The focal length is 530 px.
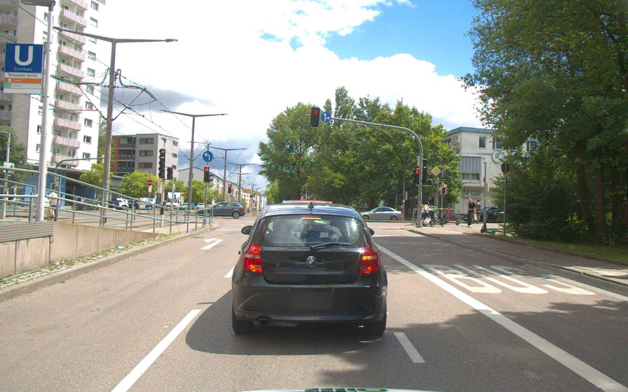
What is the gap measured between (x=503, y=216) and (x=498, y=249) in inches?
293

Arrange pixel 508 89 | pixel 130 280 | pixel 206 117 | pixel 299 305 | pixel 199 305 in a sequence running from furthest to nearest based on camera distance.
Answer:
pixel 206 117 > pixel 508 89 > pixel 130 280 > pixel 199 305 > pixel 299 305

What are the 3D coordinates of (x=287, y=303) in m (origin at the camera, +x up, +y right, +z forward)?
(-1.03, -0.31, 5.14)

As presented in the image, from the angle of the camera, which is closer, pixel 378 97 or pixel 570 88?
pixel 570 88

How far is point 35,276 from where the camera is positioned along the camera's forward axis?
893cm

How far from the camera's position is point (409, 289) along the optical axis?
8978mm

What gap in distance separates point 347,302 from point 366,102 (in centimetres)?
6777

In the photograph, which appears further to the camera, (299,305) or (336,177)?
(336,177)

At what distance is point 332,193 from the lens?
7107 cm

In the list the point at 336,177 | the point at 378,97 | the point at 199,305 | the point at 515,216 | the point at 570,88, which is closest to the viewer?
the point at 199,305

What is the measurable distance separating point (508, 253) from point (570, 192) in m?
8.16

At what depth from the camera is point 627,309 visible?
24.9ft

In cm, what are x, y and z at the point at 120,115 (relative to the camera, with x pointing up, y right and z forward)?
(397, -1069, 2838)

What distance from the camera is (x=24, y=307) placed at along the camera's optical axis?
709 cm

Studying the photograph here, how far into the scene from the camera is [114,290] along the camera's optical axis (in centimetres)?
850

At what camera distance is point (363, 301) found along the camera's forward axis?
5339mm

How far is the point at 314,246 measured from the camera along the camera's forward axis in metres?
5.27

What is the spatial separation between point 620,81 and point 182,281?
54.9ft

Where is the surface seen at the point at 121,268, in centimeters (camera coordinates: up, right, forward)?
(-152, -417, 1116)

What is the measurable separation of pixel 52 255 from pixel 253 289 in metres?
6.40

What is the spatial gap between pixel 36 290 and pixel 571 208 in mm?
22644

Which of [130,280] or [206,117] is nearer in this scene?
[130,280]

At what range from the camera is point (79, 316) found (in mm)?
6655
